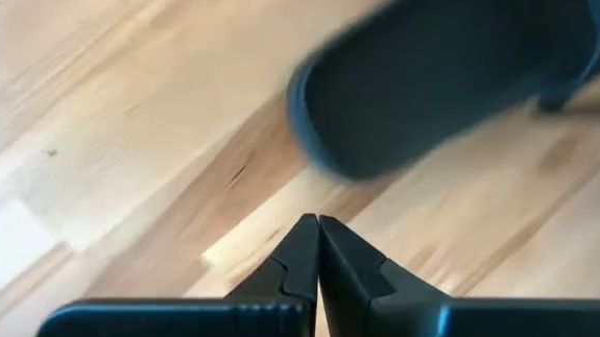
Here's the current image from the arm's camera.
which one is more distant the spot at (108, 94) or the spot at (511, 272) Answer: the spot at (511, 272)
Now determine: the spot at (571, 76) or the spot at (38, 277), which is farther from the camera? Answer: the spot at (571, 76)
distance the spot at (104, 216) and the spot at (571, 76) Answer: 30.4 cm
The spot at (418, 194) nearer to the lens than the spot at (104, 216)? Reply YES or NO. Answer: NO
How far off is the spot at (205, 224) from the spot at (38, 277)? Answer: 9.3 cm
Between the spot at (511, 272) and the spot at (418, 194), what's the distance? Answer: 9.7 cm
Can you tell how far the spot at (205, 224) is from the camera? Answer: 19.3 cm
